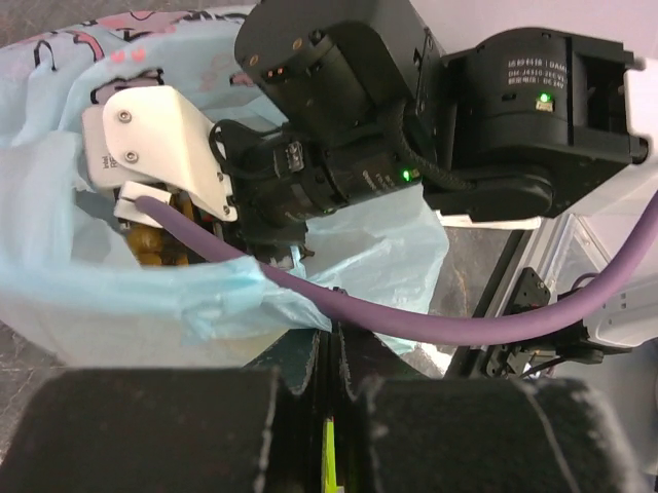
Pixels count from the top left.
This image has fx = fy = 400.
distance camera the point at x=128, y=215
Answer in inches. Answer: About 6.8 inches from the camera.
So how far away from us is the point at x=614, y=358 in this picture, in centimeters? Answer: It's about 73.5 centimeters away.
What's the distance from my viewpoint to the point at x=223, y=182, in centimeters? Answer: 21.5 centimeters, roughly.
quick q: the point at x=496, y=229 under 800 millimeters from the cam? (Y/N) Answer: Y.
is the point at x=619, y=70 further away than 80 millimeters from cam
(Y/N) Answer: Y.
